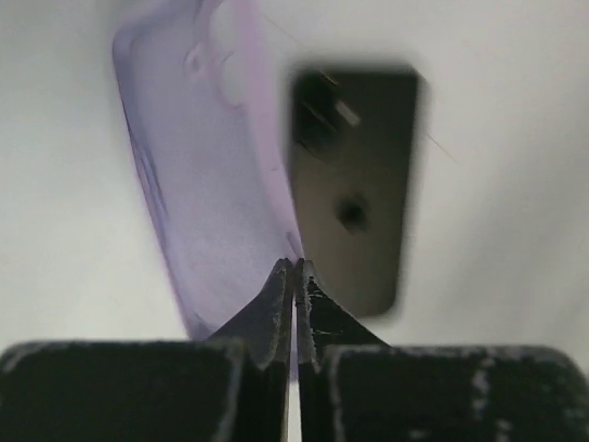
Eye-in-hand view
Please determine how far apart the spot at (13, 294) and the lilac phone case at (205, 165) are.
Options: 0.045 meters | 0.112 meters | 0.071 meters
0.112 meters
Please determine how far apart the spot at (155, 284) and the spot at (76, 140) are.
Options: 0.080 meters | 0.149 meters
0.080 meters
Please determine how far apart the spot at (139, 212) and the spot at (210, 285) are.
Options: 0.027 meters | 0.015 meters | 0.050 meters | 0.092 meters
0.050 meters
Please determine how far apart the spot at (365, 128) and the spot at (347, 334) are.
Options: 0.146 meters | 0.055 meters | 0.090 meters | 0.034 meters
0.146 meters
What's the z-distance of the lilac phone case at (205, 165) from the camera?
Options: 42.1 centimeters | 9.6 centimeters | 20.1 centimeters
20.1 centimeters
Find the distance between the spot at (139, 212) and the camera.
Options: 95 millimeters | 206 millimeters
206 millimeters
